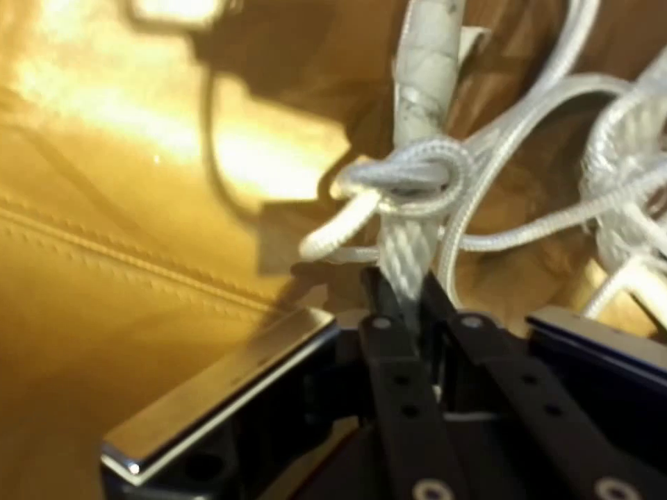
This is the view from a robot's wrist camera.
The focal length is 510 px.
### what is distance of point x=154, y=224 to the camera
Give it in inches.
Approximately 9.1 inches.

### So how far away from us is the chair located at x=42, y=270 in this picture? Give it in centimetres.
Maybe 21.7 centimetres.

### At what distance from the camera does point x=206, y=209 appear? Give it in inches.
Approximately 9.2 inches.

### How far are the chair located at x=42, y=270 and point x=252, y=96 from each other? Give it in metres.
roughly 0.119 metres

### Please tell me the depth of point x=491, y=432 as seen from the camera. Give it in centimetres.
The camera is 9.4 centimetres from point x=491, y=432.

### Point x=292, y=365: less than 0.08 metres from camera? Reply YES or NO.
NO.

